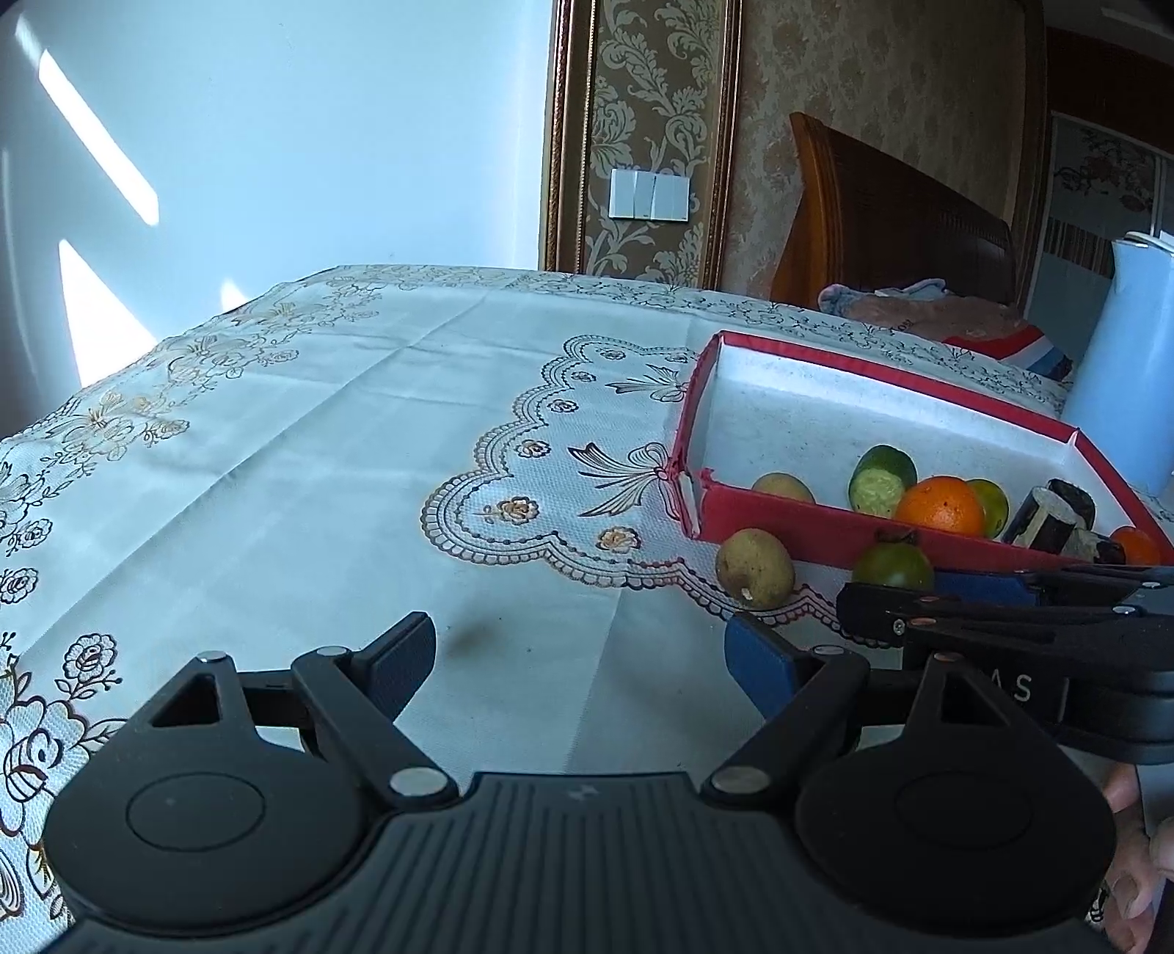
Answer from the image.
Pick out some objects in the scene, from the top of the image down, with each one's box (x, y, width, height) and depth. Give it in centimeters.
brown wooden headboard: [771, 112, 245, 196], 113.2 cm
white light switch: [609, 169, 27, 50], 84.7 cm
white light switch: [634, 171, 23, 48], 86.6 cm
white light switch: [651, 173, 39, 49], 91.0 cm
white lace tablecloth: [0, 266, 1063, 686], 26.1 cm
red white box: [670, 331, 504, 241], 33.8 cm
green cucumber: [847, 445, 70, 73], 22.6 cm
green fruit: [751, 473, 64, 30], 21.8 cm
orange fruit: [893, 476, 93, 61], 19.2 cm
green fruit: [967, 478, 42, 61], 21.5 cm
green fruit: [715, 528, 80, 83], 18.5 cm
green fruit: [852, 543, 82, 48], 17.5 cm

